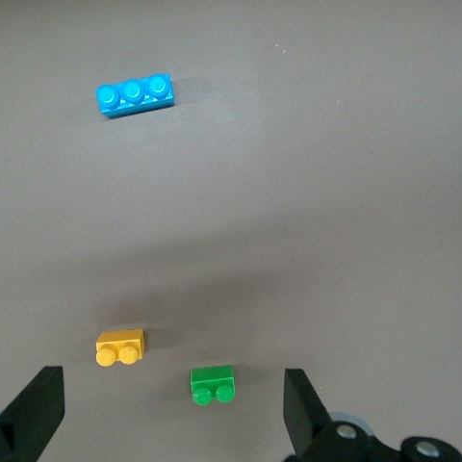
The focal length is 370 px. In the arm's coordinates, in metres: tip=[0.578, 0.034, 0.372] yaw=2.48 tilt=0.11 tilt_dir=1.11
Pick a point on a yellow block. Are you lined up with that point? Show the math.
Yellow block: pixel (117, 346)
Going straight down, the gripper lands at: (186, 228)
Gap right in the picture ≈ -0.099 m
Gap up in the picture ≈ -0.157 m
Picture right, in the arm's axes = (cos(yaw), sin(yaw)) = (cos(2.48), sin(2.48)) = (-0.789, 0.614)
Picture up, in the arm's axes = (-sin(yaw), cos(yaw)) = (-0.614, -0.789)
Move = gap right × picture right + gap up × picture up = -0.099 × (-0.789, 0.614) + (-0.157) × (-0.614, -0.789) = (0.175, 0.063) m
Target = tip + move = (0.578, 0.034) + (0.175, 0.063) = (0.753, 0.097) m
Distance to move = √(0.175² + 0.063²) = 0.186 m
Lined up (within 0.02 m)? 0.186 ≥ 0.02, so no
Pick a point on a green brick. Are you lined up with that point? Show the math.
Green brick: pixel (210, 382)
Going straight down, the gripper lands at: (186, 228)
Gap right in the picture ≈ 0.029 m
Gap up in the picture ≈ -0.222 m
Picture right, in the arm's axes = (cos(yaw), sin(yaw)) = (cos(2.48), sin(2.48)) = (-0.789, 0.614)
Picture up, in the arm's axes = (-sin(yaw), cos(yaw)) = (-0.614, -0.789)
Move = gap right × picture right + gap up × picture up = 0.029 × (-0.789, 0.614) + (-0.222) × (-0.614, -0.789) = (0.113, 0.193) m
Target = tip + move = (0.578, 0.034) + (0.113, 0.193) = (0.691, 0.227) m
Distance to move = √(0.113² + 0.193²) = 0.224 m
Lined up (within 0.02 m)? 0.224 ≥ 0.02, so no
